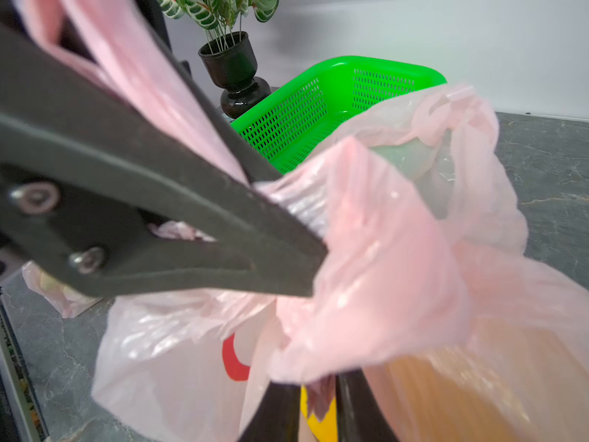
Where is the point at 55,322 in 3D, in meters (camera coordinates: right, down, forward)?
(-0.368, 0.146, 0.422)

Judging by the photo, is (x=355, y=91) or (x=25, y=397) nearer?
(x=25, y=397)

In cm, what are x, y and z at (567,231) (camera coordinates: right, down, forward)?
(31.9, 1.1, 26.2)

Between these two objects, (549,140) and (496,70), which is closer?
(549,140)

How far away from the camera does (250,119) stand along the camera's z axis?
1.402 ft

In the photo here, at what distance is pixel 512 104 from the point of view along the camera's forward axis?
39.1cm

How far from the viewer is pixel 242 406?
0.067 m

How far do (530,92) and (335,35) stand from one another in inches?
14.68

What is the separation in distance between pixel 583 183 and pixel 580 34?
193mm

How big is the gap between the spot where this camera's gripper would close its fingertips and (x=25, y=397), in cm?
46.9

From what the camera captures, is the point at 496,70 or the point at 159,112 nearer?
the point at 159,112

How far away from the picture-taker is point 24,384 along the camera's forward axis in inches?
14.57

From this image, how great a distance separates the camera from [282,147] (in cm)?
47.9

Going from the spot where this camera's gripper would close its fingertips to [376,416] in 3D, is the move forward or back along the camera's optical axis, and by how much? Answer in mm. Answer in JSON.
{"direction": "back", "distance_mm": 38}

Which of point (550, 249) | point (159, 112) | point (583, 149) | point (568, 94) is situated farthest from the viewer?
point (568, 94)

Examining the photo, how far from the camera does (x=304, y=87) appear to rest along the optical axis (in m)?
0.464

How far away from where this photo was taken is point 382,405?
129mm

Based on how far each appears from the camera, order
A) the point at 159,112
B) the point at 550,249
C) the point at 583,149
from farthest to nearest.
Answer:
the point at 583,149 → the point at 550,249 → the point at 159,112

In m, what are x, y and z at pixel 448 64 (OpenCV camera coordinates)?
(0.277, -0.261, 0.414)

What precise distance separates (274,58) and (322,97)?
0.847 ft

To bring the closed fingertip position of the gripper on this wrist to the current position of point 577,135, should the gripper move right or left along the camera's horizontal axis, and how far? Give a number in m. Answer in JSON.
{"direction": "right", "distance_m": 0.409}

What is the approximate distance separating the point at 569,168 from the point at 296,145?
1.373 ft

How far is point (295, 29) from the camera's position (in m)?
0.560

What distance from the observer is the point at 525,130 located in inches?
14.09

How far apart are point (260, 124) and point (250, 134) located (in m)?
0.025

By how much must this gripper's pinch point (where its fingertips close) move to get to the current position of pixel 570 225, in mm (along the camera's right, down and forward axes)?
(317, -43, 168)

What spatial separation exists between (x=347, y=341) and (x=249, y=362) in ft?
0.520
